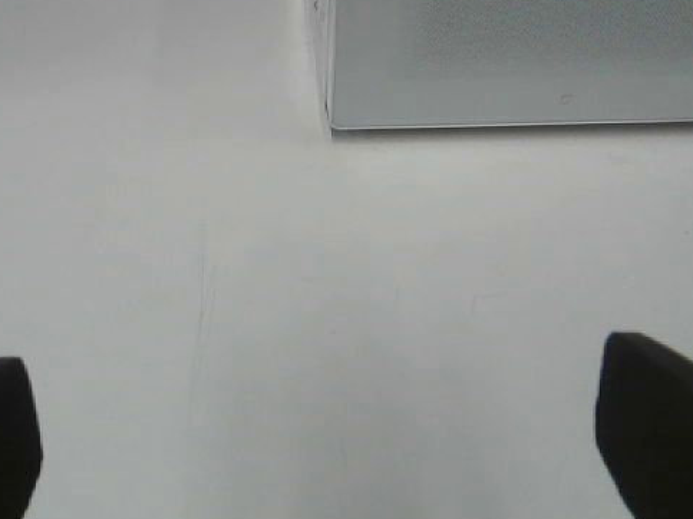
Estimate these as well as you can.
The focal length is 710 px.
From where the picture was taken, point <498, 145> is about 21.8 in away.
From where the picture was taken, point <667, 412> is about 4.1 in away.
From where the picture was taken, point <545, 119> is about 21.6 in away.
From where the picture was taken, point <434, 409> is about 16.2 in away.
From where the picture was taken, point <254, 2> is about 26.6 in away.
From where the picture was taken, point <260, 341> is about 17.2 in away.
